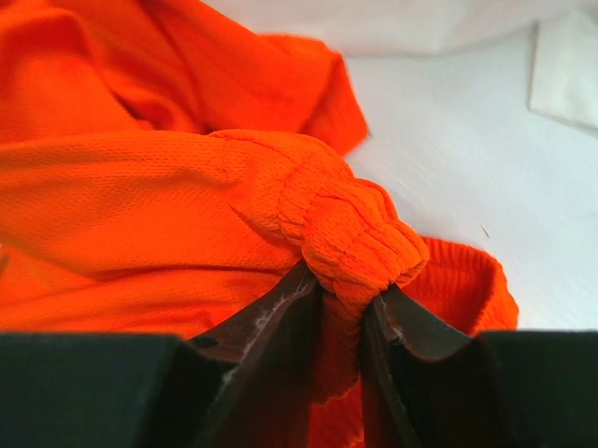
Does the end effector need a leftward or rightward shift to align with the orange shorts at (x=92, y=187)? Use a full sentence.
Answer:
To bring the tool in line with the orange shorts at (x=92, y=187), nudge it left.
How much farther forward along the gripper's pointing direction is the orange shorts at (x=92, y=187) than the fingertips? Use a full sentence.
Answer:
Measured along the approach axis, the fingertips are short of the orange shorts at (x=92, y=187) by 0.017 metres.
